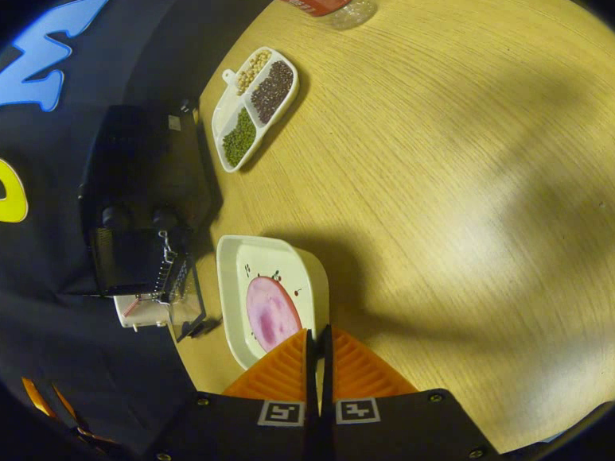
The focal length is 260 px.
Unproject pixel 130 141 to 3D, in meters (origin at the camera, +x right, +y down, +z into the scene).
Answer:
(-0.248, -0.138, 0.271)

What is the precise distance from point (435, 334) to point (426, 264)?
50mm

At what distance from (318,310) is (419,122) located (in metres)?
0.14

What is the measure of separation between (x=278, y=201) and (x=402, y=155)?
127 mm

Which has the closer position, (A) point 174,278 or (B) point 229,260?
(B) point 229,260

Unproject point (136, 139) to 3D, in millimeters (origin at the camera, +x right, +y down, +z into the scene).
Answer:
(-245, -145, 281)

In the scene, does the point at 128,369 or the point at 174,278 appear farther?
the point at 128,369

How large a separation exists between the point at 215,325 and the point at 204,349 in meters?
0.14

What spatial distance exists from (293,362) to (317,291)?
4.8 centimetres

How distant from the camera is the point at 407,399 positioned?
6.2cm

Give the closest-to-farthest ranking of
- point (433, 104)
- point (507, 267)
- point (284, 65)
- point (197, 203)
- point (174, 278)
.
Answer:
point (507, 267)
point (433, 104)
point (284, 65)
point (197, 203)
point (174, 278)

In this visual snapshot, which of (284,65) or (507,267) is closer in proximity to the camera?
(507,267)

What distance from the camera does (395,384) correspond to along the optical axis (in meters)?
0.08

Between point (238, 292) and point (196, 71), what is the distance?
1.498ft

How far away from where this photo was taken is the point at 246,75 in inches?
10.12

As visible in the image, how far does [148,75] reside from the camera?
12.38 inches

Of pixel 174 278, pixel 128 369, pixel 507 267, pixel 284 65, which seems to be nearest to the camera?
pixel 507 267

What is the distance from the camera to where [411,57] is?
13.0 cm

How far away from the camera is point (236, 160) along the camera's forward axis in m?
0.27

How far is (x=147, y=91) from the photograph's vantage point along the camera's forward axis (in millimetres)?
346

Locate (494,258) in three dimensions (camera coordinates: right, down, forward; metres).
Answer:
(0.098, 0.017, 0.106)

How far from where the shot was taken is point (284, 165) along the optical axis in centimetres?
22.8

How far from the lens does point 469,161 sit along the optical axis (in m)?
0.12
